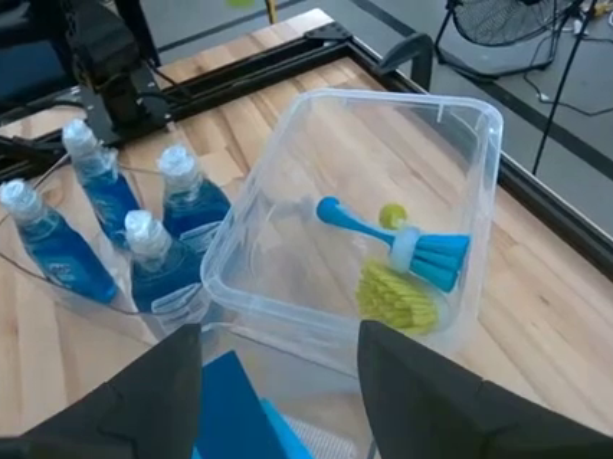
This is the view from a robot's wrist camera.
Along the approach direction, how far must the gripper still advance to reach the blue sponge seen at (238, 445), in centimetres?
18.3
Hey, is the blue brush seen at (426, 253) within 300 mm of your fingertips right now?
yes
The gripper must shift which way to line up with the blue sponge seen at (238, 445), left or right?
left
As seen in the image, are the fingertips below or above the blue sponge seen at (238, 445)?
above
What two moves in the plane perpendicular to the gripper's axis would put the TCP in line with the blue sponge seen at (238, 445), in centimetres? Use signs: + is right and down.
[-1.1, 19.5]
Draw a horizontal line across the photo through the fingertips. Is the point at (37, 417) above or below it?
below
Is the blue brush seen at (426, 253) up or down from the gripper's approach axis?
down
